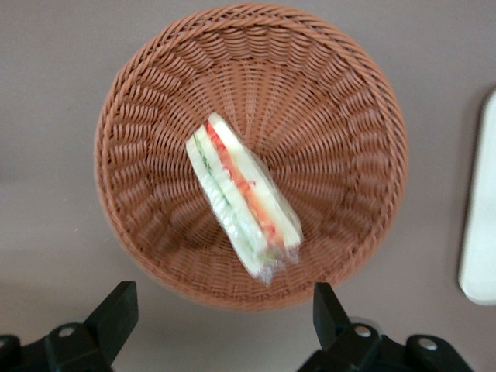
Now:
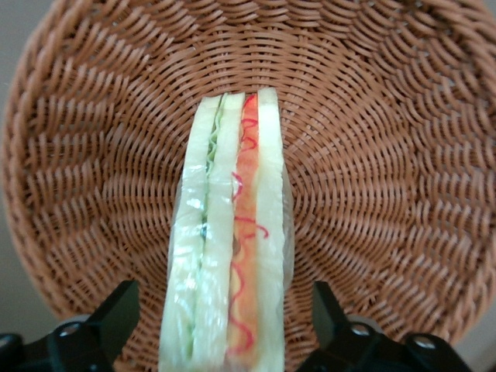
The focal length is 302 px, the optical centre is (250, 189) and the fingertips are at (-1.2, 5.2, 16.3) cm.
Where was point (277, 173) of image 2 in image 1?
[242, 152]
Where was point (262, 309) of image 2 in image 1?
[271, 215]
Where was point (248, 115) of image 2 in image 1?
[212, 134]
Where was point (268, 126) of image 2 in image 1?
[224, 133]
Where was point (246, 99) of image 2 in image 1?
[206, 126]
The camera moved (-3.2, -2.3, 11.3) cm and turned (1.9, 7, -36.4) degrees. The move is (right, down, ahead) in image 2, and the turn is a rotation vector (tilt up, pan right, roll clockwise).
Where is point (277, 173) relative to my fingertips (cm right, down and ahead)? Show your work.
In image 1: (242, 152)
Lens distortion: small
Without the rotation = (242, 152) rotated by (-1.9, -7, 36.4) degrees = (228, 152)
Shift in x = 228 - 277 = -49 px
Pixels from centre = 228 - 250 = -22 px
Depth = (focal length * move right - pixels from centre * move ahead) / shift = (302 * (-3.2) - (-22) * 11.3) / (-49) = (-966.4 - (-248.6)) / (-49) = -717.8 / (-49) = 14.6 cm
Right of the camera = (x - centre x) * depth / focal length = (277 - 250) * 14.6 / 302 = 1.3 cm
Down from the camera = (y - centre y) * depth / focal length = (173 - 189) * 14.6 / 302 = -0.8 cm
From the fingertips = (right, down, depth) - fingertips = (1.3, -0.8, 14.6) - (-1.2, 5.2, 16.3) = (2.5, -6.0, -1.7) cm
Between the fingers? no
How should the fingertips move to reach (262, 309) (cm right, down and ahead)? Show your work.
In image 1: (271, 215)
Lens distortion: small
Without the rotation = (271, 215) rotated by (-1.9, -7, 36.4) degrees = (214, 221)
Shift in y = 221 - 309 = -88 px
Pixels from centre = 221 - 189 = 32 px
Depth = (focal length * move down - pixels from centre * move ahead) / shift = (302 * (-2.3) - 32 * 11.3) / (-88) = (-694.6 - 361.6) / (-88) = -1056.2 / (-88) = 12.0 cm
Right of the camera = (x - centre x) * depth / focal length = (262 - 250) * 12.0 / 302 = 0.5 cm
Down from the camera = (y - centre y) * depth / focal length = (309 - 189) * 12.0 / 302 = 4.8 cm
From the fingertips = (right, down, depth) - fingertips = (0.5, 4.8, 12.0) - (-1.2, 5.2, 16.3) = (1.7, -0.4, -4.3) cm
Between the fingers? maybe
